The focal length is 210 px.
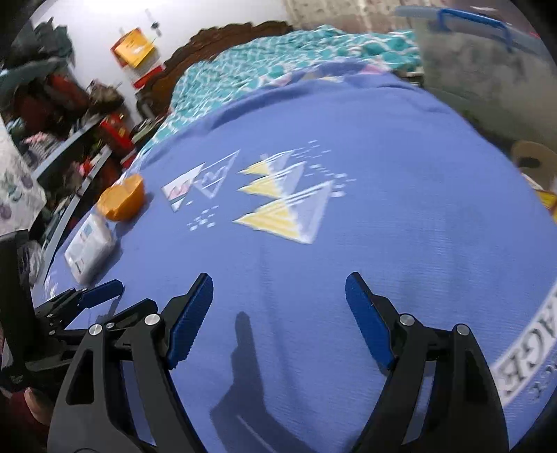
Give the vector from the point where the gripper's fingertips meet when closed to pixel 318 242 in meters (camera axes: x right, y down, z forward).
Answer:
(0.027, -0.024, 0.022)

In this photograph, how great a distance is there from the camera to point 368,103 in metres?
0.27

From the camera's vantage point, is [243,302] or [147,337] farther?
[243,302]

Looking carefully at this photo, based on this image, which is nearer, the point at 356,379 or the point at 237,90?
the point at 356,379

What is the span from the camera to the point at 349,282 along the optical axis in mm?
109

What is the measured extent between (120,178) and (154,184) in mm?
374

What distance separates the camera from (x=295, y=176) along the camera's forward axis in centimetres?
21.1

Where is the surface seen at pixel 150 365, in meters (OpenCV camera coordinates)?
(-0.039, 0.044, 0.047)

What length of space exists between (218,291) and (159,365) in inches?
4.14

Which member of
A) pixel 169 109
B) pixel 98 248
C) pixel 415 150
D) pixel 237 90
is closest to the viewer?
pixel 415 150

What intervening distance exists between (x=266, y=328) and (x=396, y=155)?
189 mm

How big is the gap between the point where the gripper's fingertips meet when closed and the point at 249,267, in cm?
3.7

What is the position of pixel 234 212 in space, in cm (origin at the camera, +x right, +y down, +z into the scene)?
(-4.3, -1.2, 20.8)

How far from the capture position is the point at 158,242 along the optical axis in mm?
223

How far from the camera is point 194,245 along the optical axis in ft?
0.64

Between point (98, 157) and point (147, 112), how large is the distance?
71.8cm

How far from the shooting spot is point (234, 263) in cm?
16.5

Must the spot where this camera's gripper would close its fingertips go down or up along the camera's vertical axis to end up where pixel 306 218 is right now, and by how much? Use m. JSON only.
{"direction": "up", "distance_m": 0.041}

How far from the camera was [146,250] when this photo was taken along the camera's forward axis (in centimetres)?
22.3

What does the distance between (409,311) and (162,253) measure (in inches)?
9.06

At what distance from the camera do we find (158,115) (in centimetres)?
174.6

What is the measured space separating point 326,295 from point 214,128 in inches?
17.28

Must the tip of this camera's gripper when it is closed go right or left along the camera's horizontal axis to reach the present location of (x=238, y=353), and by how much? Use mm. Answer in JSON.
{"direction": "left", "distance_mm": 26}

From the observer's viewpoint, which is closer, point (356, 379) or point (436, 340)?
point (436, 340)

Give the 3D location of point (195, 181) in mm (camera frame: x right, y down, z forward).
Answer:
(-119, -62, 289)

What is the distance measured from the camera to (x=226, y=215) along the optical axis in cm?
20.9

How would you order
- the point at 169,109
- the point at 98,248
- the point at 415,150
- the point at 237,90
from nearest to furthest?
the point at 415,150 < the point at 98,248 < the point at 237,90 < the point at 169,109
